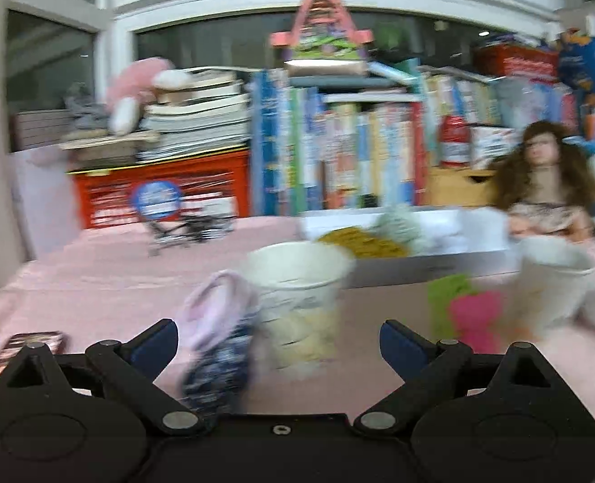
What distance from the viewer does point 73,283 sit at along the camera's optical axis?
1.334 ft

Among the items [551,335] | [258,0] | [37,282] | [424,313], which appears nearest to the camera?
[551,335]

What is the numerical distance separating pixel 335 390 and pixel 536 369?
0.602 ft

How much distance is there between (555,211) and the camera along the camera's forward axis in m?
0.507

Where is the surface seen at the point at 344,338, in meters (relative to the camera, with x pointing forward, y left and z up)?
(0.294, -0.043, -0.088)

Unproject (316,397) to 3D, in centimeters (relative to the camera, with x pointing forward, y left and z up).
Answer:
(22.7, -1.5, -11.4)

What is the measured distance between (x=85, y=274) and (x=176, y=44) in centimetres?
73.6

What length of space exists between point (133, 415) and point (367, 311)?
30.0cm

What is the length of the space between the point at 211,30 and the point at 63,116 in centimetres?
48.3

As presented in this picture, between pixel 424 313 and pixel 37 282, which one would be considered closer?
pixel 424 313

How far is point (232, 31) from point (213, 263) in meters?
0.715

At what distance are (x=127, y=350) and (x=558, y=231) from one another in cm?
68.1

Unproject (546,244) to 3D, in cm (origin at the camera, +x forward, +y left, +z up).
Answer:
(25.3, -23.3, -0.3)

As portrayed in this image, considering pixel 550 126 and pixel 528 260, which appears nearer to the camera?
pixel 528 260

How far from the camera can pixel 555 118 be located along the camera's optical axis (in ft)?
2.156

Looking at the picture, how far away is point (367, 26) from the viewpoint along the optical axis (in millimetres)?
787

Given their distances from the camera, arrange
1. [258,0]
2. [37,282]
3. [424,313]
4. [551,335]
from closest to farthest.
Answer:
[551,335], [424,313], [37,282], [258,0]

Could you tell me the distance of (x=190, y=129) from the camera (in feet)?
1.915

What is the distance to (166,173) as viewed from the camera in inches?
24.24

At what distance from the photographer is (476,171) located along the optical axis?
0.669 meters

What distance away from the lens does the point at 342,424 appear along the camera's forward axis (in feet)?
0.198

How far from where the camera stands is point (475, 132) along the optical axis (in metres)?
0.648

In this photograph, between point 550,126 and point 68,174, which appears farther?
point 68,174
